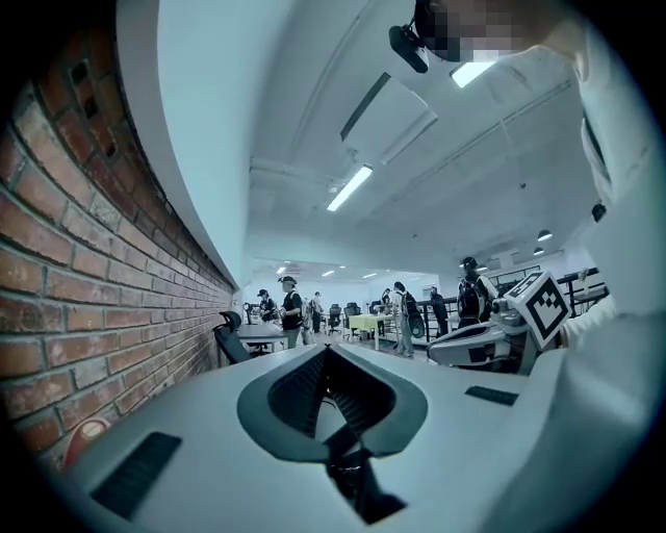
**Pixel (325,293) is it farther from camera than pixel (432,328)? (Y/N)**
Y

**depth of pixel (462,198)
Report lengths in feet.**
10.5 feet

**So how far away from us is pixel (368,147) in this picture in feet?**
5.3 feet

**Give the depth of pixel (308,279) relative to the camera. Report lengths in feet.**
16.2 feet

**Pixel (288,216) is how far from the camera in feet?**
11.6 feet

